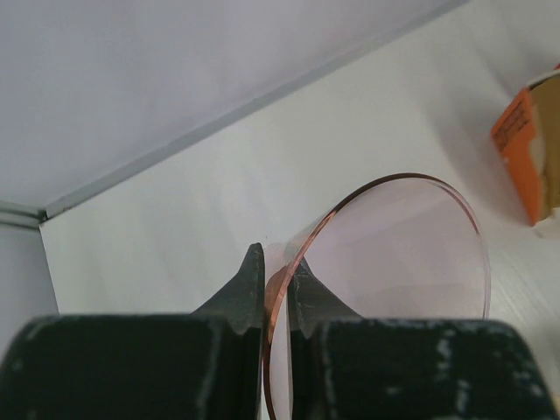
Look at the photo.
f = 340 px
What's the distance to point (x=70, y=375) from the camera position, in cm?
Roughly 3.1 centimeters
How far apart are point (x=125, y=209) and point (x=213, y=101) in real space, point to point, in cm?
Roughly 21.4 centimeters
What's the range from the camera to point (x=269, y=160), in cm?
Roughly 49.3 centimeters
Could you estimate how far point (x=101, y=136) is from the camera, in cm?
Roughly 46.6 centimeters
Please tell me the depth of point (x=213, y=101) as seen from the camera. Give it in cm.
Roughly 49.3 centimeters
